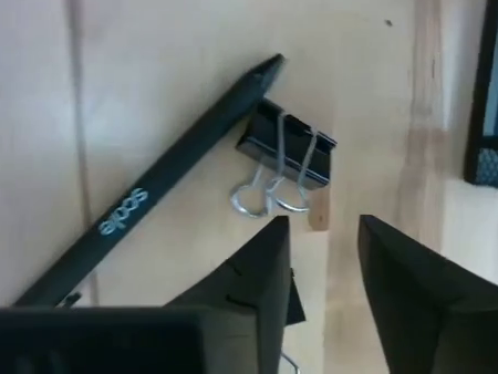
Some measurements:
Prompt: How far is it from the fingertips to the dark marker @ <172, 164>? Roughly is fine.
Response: 0.06 m

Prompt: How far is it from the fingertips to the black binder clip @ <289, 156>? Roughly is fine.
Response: 0.03 m

